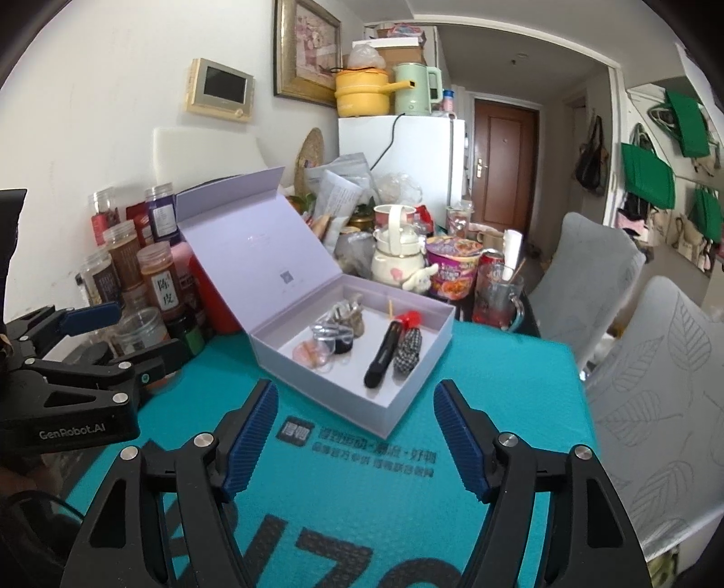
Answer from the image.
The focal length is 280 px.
Which one is less deep in the scene, the spot at <460, 247> or the open box at <398, 407>? Answer: The open box at <398, 407>.
How far is it from the open box at <398, 407> over to the spot at <460, 247>? Answer: 39.8 cm.
i need the depth for the spot at <162, 168> Answer: 43.0 cm.
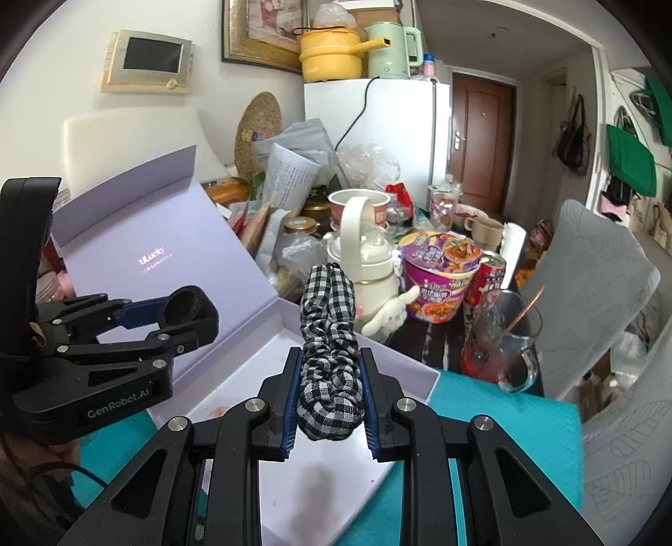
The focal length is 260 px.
Which one is less deep in the scene, the spot at <516, 216> or the spot at <222, 329>? Answer: The spot at <222, 329>.
How far is it from the spot at <129, 368> over to the spot at <256, 456>? Answer: 7.2 cm.
i need the depth for the spot at <368, 321> Answer: 28.7 cm.
